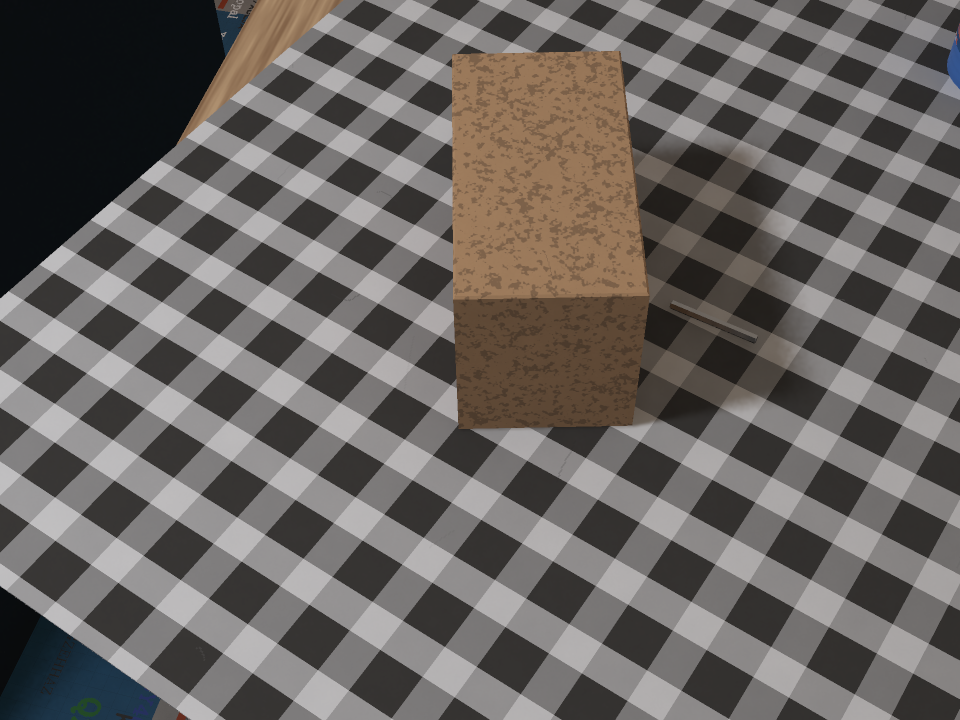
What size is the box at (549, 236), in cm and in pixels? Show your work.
Real size ≈ 14.0 cm
Edge pixels: (546, 52), (553, 426)
Size in pixels = √((553 - 546)² + (426 - 52)²) = 374 px
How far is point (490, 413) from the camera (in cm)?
49.2
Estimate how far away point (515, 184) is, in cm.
47.1
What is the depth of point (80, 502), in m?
0.483
